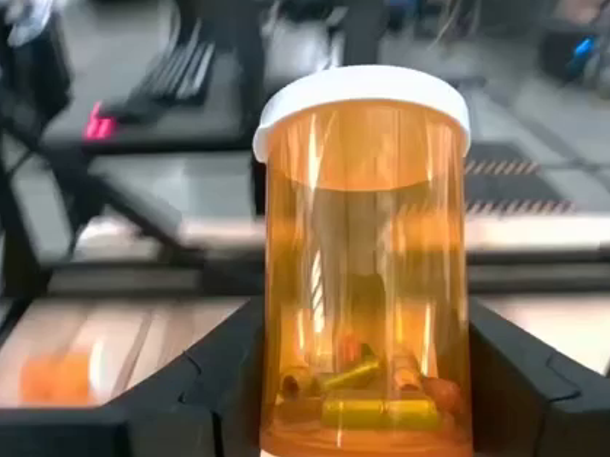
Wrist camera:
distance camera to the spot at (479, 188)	2.57 metres.
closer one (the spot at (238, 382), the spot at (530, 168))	The spot at (238, 382).
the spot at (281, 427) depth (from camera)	0.08 metres.
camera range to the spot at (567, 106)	3.74 metres.
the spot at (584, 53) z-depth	4.06 metres.
